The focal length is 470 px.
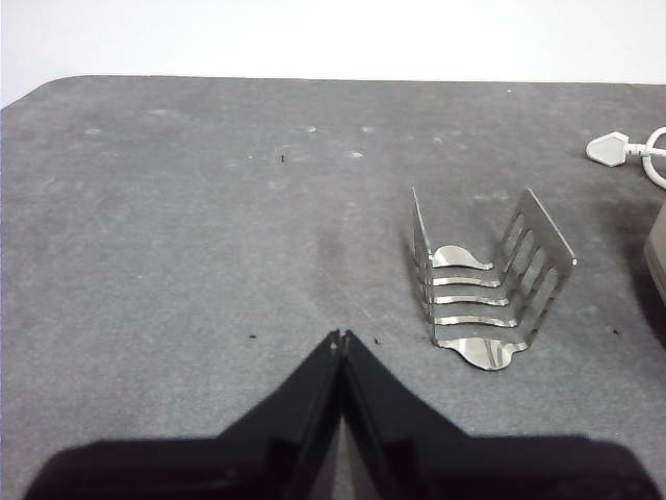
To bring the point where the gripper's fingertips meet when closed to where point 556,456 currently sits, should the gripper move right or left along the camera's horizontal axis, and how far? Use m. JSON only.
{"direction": "right", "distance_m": 0.023}

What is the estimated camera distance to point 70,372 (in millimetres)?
255

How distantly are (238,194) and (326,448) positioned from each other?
34.4cm

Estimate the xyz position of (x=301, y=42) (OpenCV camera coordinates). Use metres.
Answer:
(-0.057, -0.299, 0.681)

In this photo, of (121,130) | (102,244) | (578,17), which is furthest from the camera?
(578,17)

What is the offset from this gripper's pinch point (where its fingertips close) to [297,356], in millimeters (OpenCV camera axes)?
(-26, 30, 143)

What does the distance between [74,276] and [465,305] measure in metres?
0.26

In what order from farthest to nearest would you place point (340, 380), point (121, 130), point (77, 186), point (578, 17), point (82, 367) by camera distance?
point (578, 17)
point (121, 130)
point (77, 186)
point (82, 367)
point (340, 380)

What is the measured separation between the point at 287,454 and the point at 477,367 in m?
0.22

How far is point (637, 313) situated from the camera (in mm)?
303

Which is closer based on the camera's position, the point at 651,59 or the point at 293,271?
the point at 293,271

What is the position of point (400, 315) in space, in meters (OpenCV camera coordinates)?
(0.037, 0.040, 0.296)

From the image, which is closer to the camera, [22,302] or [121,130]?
[22,302]

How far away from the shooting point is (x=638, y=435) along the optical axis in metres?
0.23

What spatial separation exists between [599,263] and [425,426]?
1.041 feet

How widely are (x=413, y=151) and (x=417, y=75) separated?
0.877 ft

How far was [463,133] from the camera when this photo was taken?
54.8cm

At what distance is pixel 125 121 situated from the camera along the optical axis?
0.55 m

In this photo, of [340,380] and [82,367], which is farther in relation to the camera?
[82,367]

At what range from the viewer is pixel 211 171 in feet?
1.49

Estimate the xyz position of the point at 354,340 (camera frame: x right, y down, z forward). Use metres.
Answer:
(0.003, 0.023, 0.121)

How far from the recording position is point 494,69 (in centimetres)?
71.3

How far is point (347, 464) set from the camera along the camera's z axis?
0.712 ft

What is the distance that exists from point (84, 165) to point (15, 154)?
0.08 metres

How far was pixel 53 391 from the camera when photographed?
24.5cm

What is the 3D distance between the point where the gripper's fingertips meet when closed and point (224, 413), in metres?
0.14

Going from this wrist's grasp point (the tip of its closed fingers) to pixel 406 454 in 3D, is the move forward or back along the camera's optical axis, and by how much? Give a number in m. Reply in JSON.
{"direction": "back", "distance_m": 0.065}
